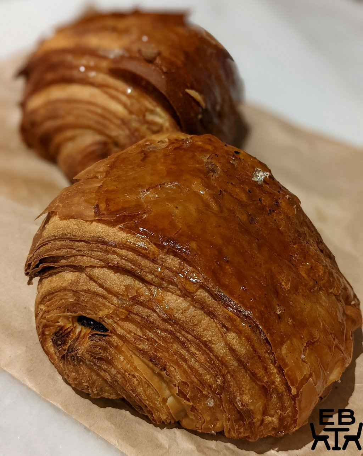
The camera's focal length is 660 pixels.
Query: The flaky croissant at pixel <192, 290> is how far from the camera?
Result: The camera is separated from the flaky croissant at pixel <192, 290> by 7.1 inches.
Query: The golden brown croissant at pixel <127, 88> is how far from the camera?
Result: The camera is separated from the golden brown croissant at pixel <127, 88> by 10.0 inches.
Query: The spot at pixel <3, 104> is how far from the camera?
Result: The camera is separated from the spot at pixel <3, 104> by 12.7 inches.
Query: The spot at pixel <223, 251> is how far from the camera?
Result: The camera is separated from the spot at pixel <223, 251> by 7.3 inches.
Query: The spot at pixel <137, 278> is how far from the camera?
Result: The camera is separated from the spot at pixel <137, 278> by 7.3 inches.
